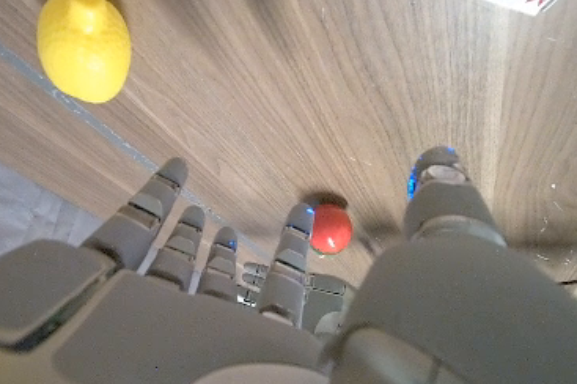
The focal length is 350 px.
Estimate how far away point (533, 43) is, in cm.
20.6
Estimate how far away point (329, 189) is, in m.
0.406
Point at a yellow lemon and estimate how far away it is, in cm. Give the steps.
Pixel: (85, 49)
Edge pixels: (51, 78), (117, 11)
Apparent span = sqrt((117 - 51)^2 + (78 - 11)^2) = 94 px
Real span: about 6.0 cm
Depth = focal length * real span / apparent span = 350 * 6.0 / 94 = 22.3 cm
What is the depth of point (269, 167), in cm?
38.8
